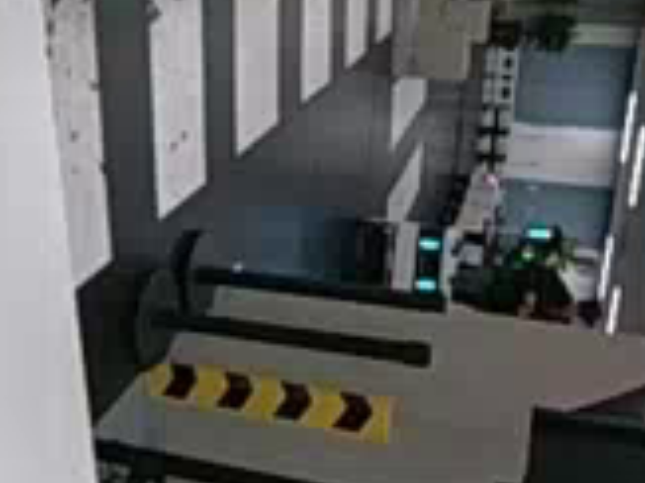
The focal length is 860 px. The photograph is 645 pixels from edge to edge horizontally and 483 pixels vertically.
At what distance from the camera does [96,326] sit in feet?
7.830

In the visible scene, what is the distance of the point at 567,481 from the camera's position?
69.05 inches

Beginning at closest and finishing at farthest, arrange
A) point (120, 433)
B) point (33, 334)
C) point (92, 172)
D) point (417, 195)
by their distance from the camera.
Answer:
point (33, 334) < point (92, 172) < point (120, 433) < point (417, 195)

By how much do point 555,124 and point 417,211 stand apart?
6694 millimetres

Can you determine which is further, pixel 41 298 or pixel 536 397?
pixel 536 397

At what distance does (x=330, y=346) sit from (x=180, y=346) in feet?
2.005

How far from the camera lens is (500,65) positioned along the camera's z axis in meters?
14.883

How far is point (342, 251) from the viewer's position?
5.590m

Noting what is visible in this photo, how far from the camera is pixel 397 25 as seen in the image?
261.15 inches

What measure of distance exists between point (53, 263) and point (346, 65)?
180.08 inches

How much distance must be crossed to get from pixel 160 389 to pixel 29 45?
2.269 m

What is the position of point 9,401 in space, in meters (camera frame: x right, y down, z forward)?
(-0.240, 0.123, 0.639)

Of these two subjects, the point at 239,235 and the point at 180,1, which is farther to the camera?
the point at 239,235

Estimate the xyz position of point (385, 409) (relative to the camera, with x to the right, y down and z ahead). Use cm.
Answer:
(18.1, 50.6, 261.5)

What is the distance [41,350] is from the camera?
0.675 meters

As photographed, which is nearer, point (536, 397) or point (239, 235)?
point (536, 397)

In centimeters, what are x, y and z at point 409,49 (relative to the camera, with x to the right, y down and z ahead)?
(65.1, -148.7, 671.2)

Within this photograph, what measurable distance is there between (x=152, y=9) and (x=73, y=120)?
553mm

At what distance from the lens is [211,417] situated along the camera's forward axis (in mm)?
2772

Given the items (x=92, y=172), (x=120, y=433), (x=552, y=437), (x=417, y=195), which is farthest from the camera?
(x=417, y=195)

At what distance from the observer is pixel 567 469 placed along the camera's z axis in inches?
69.15

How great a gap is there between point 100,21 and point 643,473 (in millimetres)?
1649

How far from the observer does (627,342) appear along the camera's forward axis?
3076 millimetres
